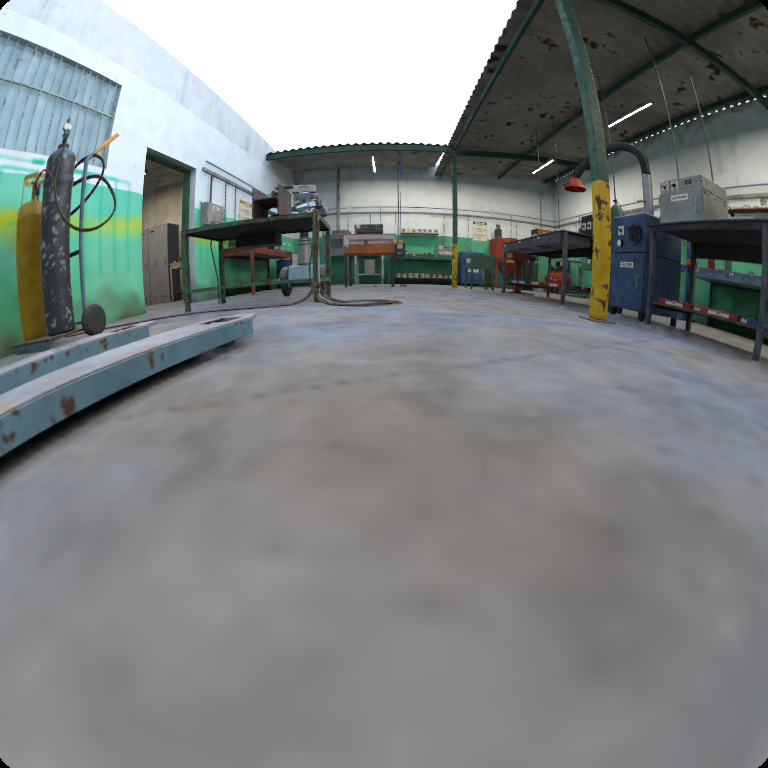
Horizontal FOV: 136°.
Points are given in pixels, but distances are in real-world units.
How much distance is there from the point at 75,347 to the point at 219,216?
467.9 centimetres

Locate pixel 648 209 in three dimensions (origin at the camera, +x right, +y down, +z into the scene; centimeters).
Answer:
(254.0, -167.6, 204.0)

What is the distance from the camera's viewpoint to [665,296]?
2.11 metres

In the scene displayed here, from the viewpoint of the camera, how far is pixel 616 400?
1.647ft

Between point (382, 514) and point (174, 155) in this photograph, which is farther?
point (174, 155)

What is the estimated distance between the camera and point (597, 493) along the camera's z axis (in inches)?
10.52

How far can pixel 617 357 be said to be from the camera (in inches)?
32.96

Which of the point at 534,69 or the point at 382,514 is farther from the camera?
the point at 534,69

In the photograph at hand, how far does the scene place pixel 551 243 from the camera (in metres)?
3.20

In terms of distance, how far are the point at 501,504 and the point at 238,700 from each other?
0.849 feet

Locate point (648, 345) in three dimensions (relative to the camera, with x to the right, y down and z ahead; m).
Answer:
(1.168, -0.170, 1.087)

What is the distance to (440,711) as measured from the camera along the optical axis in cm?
10.3

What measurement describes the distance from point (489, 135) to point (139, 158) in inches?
247.24

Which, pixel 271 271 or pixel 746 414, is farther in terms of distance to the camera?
pixel 271 271

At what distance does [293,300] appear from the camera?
115.09 inches

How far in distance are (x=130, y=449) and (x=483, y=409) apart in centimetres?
51.9

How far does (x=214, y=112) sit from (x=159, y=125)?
1.61 meters

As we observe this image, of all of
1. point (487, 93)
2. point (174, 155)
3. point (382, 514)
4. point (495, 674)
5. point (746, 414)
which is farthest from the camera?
point (487, 93)

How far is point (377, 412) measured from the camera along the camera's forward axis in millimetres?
473

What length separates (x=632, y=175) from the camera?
439.5cm

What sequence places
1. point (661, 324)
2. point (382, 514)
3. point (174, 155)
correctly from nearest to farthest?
1. point (382, 514)
2. point (661, 324)
3. point (174, 155)

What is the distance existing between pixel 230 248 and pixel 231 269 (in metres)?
0.54

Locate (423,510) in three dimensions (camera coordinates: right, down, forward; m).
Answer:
(0.035, 0.112, 0.269)
